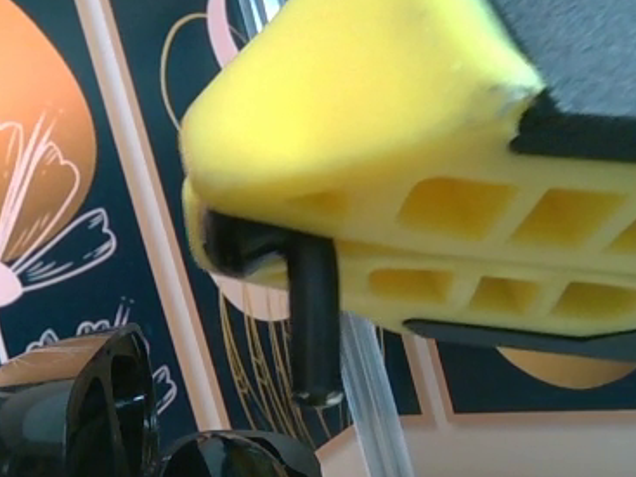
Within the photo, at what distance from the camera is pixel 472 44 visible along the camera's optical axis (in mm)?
68

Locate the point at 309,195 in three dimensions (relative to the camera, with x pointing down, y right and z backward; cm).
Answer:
(-0.5, -0.1, -7.5)

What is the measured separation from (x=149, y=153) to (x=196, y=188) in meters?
0.642

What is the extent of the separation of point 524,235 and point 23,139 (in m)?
0.580

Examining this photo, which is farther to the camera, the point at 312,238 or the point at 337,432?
the point at 337,432

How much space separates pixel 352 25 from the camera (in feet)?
0.248

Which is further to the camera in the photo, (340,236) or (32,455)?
(340,236)

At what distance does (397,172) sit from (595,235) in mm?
24

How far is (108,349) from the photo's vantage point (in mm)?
75

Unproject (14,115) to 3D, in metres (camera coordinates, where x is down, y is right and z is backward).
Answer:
(-0.109, -0.265, -0.580)

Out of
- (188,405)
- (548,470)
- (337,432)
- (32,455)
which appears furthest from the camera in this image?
(337,432)

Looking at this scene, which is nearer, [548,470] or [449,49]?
[449,49]

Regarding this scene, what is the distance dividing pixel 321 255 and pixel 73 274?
0.557 m

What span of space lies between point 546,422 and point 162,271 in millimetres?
455

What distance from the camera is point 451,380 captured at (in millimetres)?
840

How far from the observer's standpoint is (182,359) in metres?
0.677

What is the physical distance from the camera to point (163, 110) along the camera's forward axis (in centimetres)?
72.3

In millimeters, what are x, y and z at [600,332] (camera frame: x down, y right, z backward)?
(13, 39, -101)

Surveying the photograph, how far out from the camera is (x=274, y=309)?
80.3cm

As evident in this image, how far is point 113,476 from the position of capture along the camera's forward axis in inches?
2.55

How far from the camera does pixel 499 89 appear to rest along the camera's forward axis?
0.065m

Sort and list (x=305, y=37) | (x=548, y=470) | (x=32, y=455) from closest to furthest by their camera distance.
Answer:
(x=32, y=455) < (x=305, y=37) < (x=548, y=470)

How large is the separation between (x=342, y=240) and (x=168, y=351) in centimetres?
61.1
